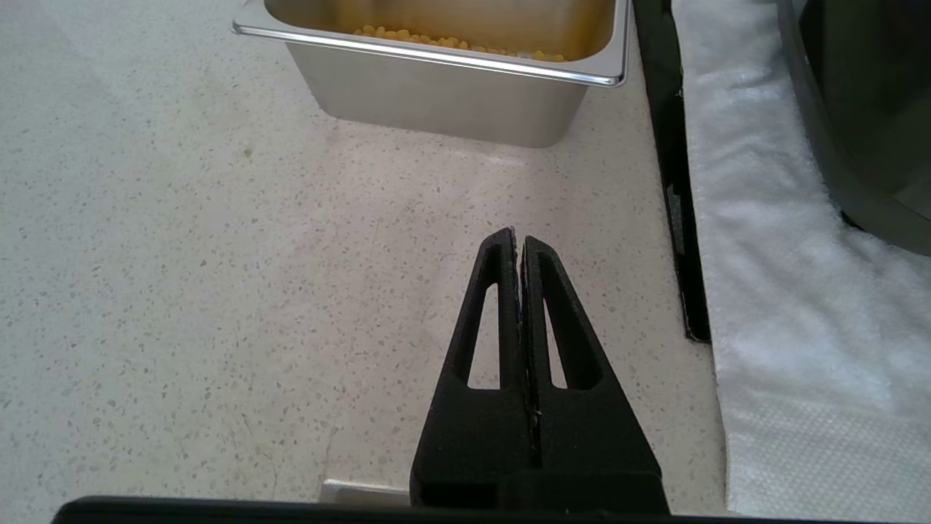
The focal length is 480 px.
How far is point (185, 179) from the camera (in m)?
0.32
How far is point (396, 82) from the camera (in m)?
0.29
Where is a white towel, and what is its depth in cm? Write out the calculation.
Location: (785, 292)
Opposite edges: (704, 272), (902, 249)
Span in pixels = √((902 - 704)² + (272 - 249)²) = 199 px
True span ≈ 12.4 cm
Distance from the camera = focal length × true span / span in pixels = 480 × 12.4 / 199 = 29.9 cm
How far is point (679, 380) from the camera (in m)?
0.26
